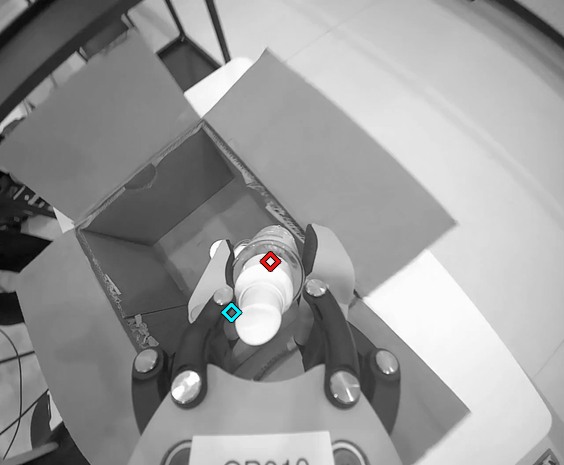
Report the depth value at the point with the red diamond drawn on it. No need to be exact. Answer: That's 10 cm.
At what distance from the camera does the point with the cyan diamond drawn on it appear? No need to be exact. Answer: Estimated at 9 cm.
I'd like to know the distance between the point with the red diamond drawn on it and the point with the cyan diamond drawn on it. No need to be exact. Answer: About 3 cm.
